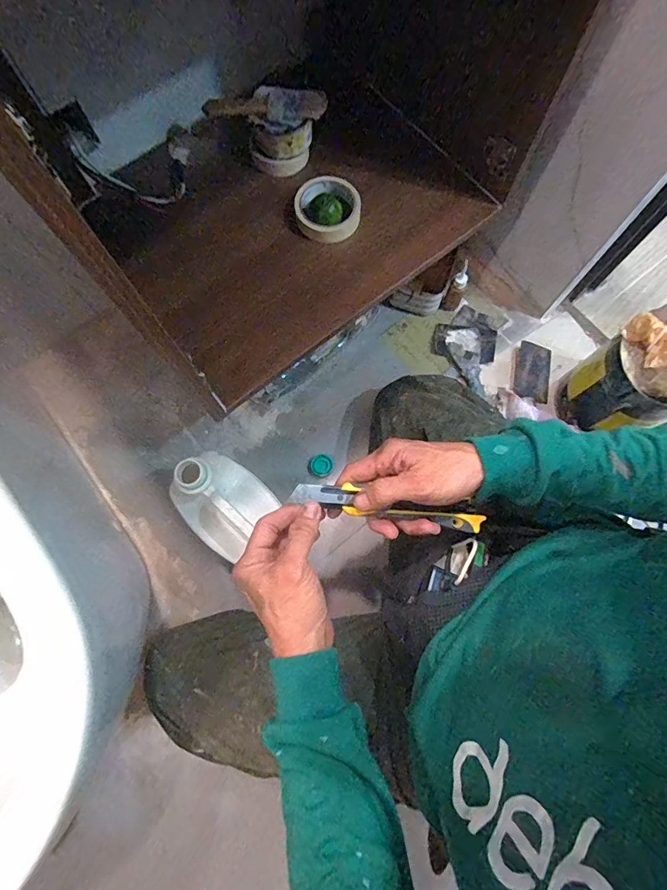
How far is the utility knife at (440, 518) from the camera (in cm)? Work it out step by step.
Opposite edges: (295, 489), (481, 528)
Real size across the view ≈ 17.5 cm
Size in the image = sqrt((481 - 295)^2 + (528 - 489)^2) = 190 px
Focal length ≈ 440 px
Depth = focal length * real size / size in the image = 440 * 17.5 / 190 = 40.5 cm
